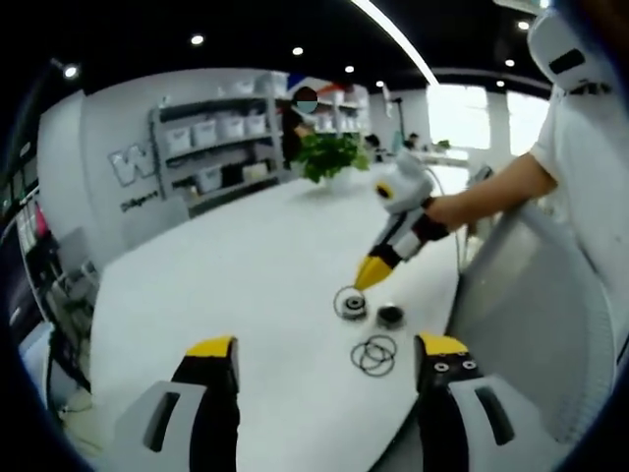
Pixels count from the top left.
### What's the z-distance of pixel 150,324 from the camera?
Roughly 31.0 cm.

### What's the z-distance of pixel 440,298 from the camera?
Roughly 30.9 cm.

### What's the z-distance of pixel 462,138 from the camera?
Roughly 364.1 cm.

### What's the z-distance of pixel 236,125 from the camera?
Roughly 191.5 cm.

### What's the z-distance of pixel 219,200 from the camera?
Roughly 246.0 cm.

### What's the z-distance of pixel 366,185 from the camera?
Roughly 110.1 cm.

